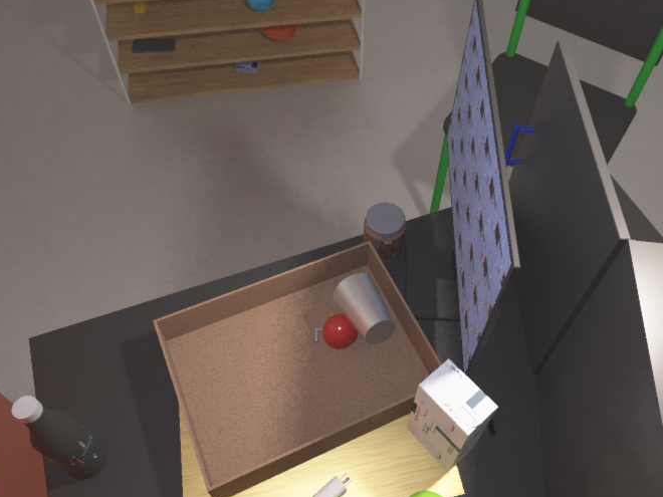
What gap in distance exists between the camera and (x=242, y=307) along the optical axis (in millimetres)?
1112

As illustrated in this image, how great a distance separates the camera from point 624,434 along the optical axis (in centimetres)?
66.7

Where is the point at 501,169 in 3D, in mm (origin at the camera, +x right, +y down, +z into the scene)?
(214, -100, 756)

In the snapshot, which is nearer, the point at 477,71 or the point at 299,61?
the point at 477,71

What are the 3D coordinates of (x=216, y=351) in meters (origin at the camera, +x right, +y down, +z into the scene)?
(-0.200, 0.180, 1.080)

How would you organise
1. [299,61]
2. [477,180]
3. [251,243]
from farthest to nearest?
[299,61] → [251,243] → [477,180]

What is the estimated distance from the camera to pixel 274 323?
110.9cm

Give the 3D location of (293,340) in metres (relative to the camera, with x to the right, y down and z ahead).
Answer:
(-0.066, 0.164, 1.089)

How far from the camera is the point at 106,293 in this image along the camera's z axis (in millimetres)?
1898

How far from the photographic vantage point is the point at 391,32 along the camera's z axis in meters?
2.634

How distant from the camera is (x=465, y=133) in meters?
1.021

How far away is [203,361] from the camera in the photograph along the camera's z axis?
106.9cm

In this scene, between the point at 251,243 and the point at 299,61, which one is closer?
the point at 251,243

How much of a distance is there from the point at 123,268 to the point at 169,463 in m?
1.085

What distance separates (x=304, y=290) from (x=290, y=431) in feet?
0.872

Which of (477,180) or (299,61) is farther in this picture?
(299,61)

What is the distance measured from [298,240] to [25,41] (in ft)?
4.992

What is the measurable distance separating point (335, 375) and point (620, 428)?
0.494 metres

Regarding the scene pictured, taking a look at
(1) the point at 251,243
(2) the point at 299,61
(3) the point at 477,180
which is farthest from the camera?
(2) the point at 299,61

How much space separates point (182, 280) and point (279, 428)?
3.325ft

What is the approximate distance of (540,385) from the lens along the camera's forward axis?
3.338ft

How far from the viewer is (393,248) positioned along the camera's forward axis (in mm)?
1147

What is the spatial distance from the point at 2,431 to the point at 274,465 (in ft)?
1.931
